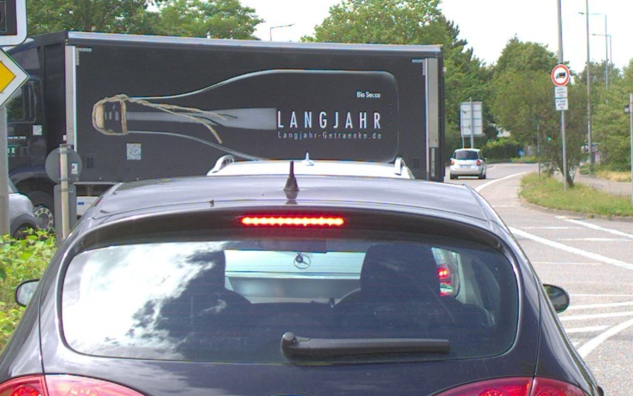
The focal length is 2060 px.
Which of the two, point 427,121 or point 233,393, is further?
point 427,121

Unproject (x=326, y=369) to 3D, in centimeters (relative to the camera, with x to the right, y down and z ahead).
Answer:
(2, 40, 484)

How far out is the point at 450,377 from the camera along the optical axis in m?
4.85

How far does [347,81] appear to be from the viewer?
117ft

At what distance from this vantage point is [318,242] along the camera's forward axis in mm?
5228

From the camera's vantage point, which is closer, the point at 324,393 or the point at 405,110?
the point at 324,393

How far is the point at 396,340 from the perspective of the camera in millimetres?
5426

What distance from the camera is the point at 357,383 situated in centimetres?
483

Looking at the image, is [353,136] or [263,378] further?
[353,136]

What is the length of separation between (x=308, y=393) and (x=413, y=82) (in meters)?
31.8

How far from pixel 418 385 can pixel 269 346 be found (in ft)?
2.07

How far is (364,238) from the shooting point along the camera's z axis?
16.3 ft

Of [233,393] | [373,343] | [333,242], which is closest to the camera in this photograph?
[233,393]

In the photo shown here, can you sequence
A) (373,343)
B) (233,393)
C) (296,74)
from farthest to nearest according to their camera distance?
(296,74)
(373,343)
(233,393)

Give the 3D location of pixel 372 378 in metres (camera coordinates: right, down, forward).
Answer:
(0.13, 0.42, 4.86)

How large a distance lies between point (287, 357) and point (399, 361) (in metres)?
0.50

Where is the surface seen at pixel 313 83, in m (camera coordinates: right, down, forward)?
(-0.04, -1.95, 35.49)

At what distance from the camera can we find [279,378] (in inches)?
194

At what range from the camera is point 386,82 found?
119 feet

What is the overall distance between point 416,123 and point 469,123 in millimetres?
1158

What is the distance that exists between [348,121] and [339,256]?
30.9 meters

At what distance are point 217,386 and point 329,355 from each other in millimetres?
484

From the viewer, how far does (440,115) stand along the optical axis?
3699 cm
